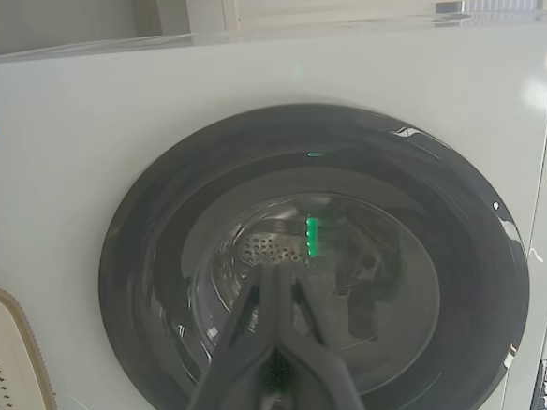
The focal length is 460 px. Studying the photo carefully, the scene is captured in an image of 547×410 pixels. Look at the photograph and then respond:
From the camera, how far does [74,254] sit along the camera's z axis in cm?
54.1

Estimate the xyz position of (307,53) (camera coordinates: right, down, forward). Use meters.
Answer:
(0.030, -0.137, 0.418)

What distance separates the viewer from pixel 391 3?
1.100 metres

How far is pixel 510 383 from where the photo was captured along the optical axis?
0.566 meters

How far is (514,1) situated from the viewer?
1.020 m

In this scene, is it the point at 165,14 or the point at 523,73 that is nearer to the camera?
the point at 523,73

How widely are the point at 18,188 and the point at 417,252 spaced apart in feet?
1.447

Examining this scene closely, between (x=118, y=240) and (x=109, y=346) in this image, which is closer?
(x=118, y=240)

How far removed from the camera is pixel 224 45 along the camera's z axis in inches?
16.71

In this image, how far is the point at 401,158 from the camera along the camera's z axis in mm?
430

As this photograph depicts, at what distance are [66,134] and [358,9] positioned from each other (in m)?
0.855

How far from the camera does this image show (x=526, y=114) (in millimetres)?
425

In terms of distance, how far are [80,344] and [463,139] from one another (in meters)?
0.518

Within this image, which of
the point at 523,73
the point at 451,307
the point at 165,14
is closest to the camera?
the point at 523,73

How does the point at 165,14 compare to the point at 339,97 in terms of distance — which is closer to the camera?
the point at 339,97

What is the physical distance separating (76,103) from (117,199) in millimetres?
108

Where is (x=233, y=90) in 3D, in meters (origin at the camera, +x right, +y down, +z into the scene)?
(-0.039, -0.108, 0.439)

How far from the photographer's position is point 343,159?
0.444 m

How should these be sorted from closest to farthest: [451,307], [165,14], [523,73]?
[523,73]
[451,307]
[165,14]

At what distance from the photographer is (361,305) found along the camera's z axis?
0.569 metres

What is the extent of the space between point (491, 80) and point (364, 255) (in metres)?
0.232

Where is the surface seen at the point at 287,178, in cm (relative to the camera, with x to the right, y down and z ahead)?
(1.3, -2.6, 47.1)

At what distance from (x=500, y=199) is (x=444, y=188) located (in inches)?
2.21
